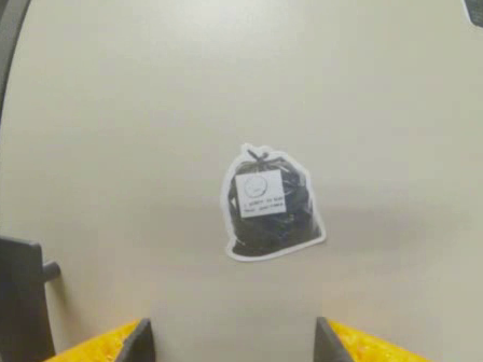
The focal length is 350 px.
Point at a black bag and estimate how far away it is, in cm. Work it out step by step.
Position in the image: (266, 233)
Opposite edges: (228, 204), (312, 199)
Size in pixels = sqrt((312 - 228)^2 + (204 - 199)^2) = 84 px
Real size: about 3.2 cm
Distance = focal length * real size / size in pixels = 350 * 3.2 / 84 = 13.3 cm
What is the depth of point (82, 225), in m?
0.137
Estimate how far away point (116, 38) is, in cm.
13.9
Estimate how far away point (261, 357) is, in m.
0.130
